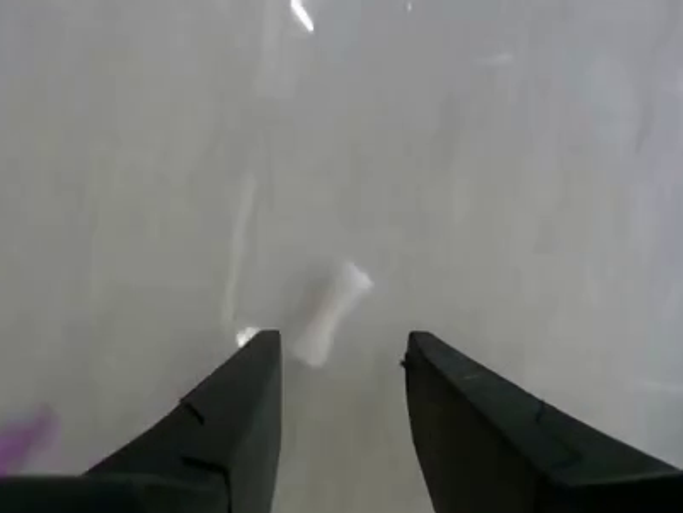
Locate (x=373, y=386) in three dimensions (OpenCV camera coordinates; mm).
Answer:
(7, 29, 125)

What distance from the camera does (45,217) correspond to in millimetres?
127

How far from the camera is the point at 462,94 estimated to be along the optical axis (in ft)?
0.470

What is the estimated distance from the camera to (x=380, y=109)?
0.140m

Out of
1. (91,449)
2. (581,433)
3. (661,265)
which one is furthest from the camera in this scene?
(661,265)

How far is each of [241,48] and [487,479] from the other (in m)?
0.116

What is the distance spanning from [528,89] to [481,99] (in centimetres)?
1.3

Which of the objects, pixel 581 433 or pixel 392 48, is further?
pixel 392 48

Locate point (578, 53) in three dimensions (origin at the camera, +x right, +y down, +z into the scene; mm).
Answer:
(61, -52, 149)

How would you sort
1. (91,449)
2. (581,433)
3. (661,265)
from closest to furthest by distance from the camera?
(581,433), (91,449), (661,265)

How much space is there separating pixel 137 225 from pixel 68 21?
59 mm

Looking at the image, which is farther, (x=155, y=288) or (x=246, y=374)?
(x=155, y=288)

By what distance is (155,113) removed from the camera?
13.5cm

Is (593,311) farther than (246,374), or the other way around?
(593,311)

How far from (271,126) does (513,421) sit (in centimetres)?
9.3

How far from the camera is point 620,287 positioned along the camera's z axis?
0.135 meters

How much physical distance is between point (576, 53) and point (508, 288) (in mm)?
66

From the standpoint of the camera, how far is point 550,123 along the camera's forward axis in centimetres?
14.3

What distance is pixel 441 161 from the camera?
0.139m

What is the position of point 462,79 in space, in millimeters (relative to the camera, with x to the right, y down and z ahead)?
(30, -45, 144)

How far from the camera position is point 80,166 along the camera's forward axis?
5.14 inches

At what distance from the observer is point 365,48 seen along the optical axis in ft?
0.472
